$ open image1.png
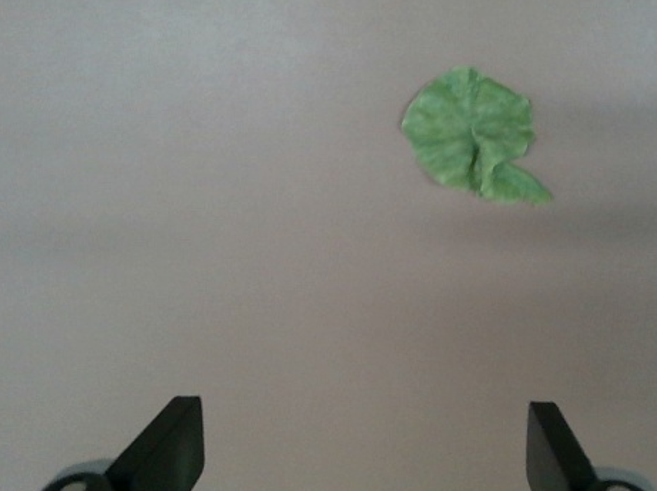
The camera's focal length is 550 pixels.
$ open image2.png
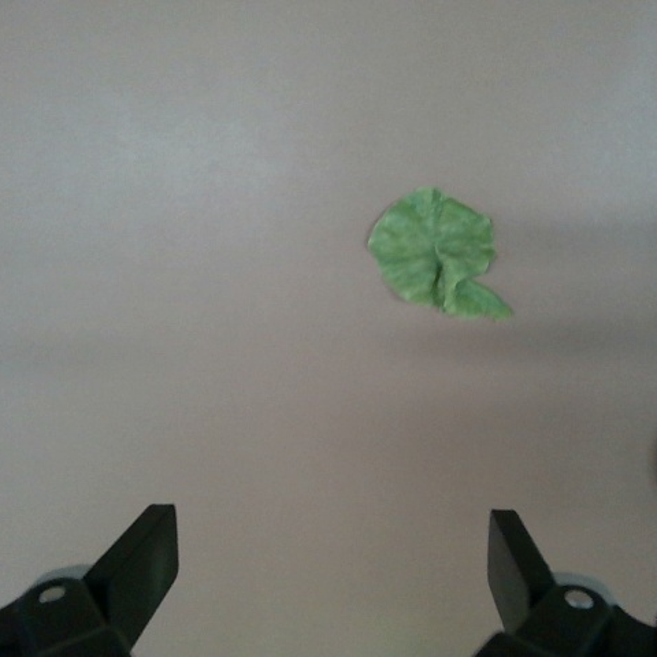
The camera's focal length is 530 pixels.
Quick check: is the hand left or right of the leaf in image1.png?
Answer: left
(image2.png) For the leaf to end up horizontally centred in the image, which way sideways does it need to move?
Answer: left
